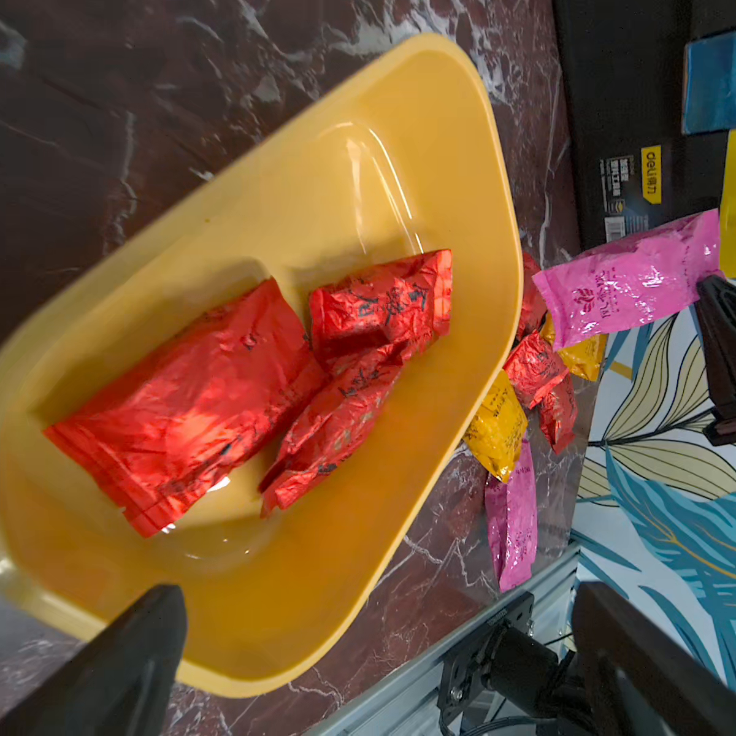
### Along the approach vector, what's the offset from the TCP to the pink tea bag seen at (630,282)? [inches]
Roughly 8in.

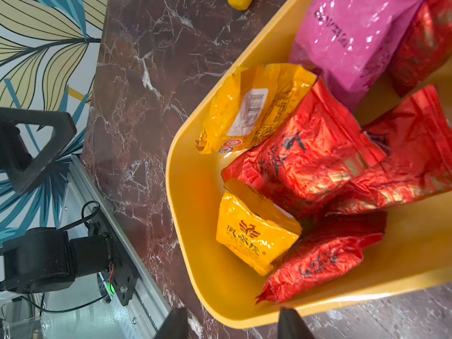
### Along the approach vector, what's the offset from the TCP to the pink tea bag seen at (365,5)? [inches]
Roughly 3in.

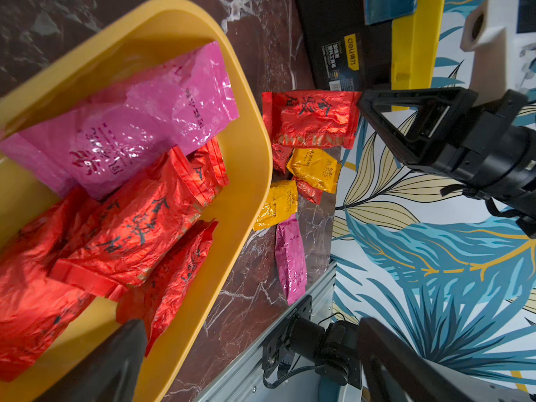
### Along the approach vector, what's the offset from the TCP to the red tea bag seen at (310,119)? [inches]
Roughly 7in.

